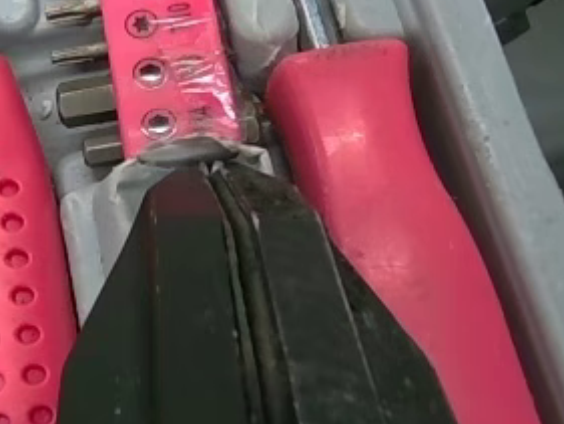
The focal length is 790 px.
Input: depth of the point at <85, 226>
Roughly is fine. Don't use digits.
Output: Four inches.
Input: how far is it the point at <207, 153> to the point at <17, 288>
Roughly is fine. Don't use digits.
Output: One inch.
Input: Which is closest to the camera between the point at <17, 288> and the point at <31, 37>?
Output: The point at <17, 288>.
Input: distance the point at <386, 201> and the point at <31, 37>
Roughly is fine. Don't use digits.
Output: Two inches.
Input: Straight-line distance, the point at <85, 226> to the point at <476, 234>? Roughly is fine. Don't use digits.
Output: Two inches.
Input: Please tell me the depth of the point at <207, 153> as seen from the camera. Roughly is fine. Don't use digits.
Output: Four inches.
